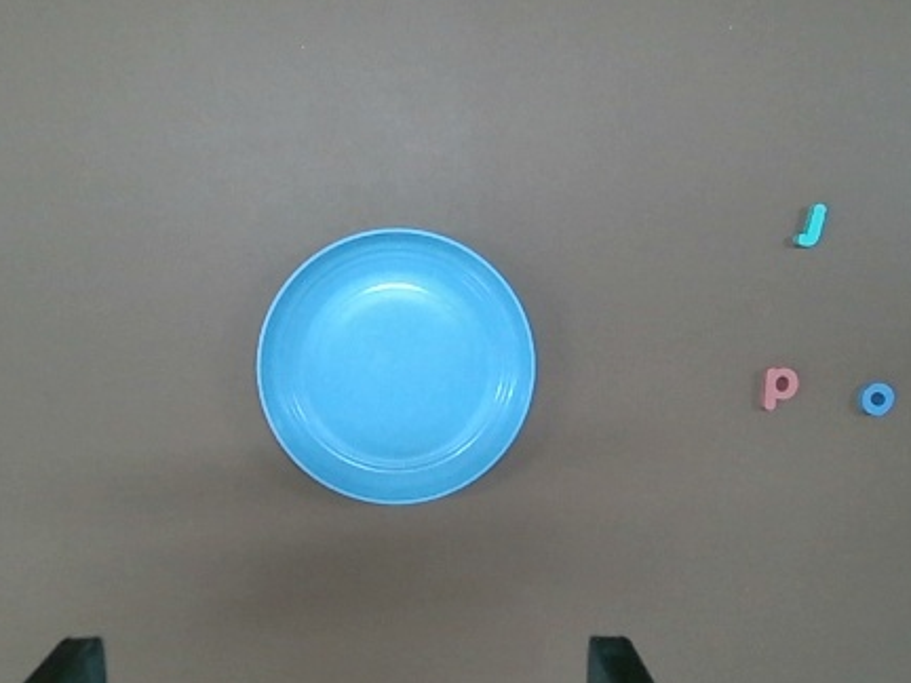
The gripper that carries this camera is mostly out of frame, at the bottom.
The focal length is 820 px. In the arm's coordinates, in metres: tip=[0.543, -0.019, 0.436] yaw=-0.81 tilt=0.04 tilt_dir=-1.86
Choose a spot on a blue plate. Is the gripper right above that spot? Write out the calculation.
Blue plate: at (397, 348)
Where the gripper would land: (373, 356)
Offset right in the picture ≈ 0.018 m
Offset up in the picture ≈ 0.005 m
Picture right, in the arm's axes = (cos(yaw), sin(yaw)) = (cos(-0.81), sin(-0.81)) = (0.689, -0.724)
Picture up, in the arm's axes = (-sin(yaw), cos(yaw)) = (0.724, 0.689)
Move = offset right × picture right + offset up × picture up = 0.018 × (0.689, -0.724) + 0.005 × (0.724, 0.689) = (0.016, -0.010) m
Target = tip + move = (0.543, -0.019) + (0.016, -0.010) = (0.559, -0.029) m
Distance to move = √(0.016² + (-0.010)²) = 0.019 m
Lined up (within 0.02 m)? 0.019 < 0.02, so yes
